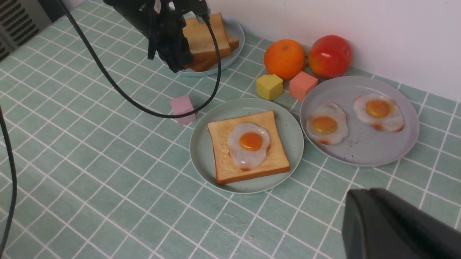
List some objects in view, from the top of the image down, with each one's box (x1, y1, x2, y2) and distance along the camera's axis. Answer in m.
1. light blue plate: [179, 15, 245, 77]; 0.726 m
2. orange fruit: [263, 39, 306, 80]; 0.588 m
3. pink cube: [289, 71, 318, 101]; 0.574 m
4. yellow cube: [256, 74, 283, 101]; 0.580 m
5. gray plate: [300, 76, 419, 167]; 0.527 m
6. fried egg: [353, 94, 404, 132]; 0.552 m
7. pink cube: [170, 95, 196, 125]; 0.582 m
8. gray plate: [189, 98, 304, 194]; 0.555 m
9. fried egg: [305, 103, 349, 145]; 0.548 m
10. bread slice: [207, 110, 290, 185]; 0.503 m
11. fried egg: [227, 122, 270, 171]; 0.515 m

